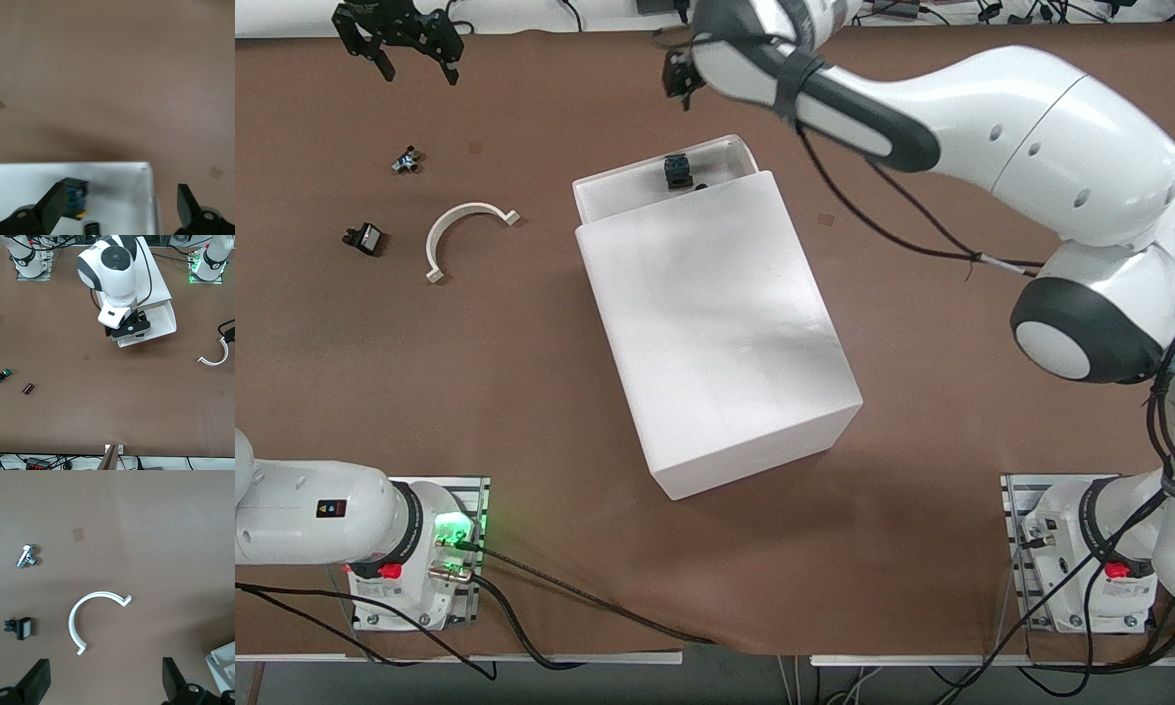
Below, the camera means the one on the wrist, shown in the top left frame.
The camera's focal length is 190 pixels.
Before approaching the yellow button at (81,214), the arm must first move 2.2 inches to the left and 2.7 inches down.
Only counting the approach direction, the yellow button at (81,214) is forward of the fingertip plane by 2.5 inches.
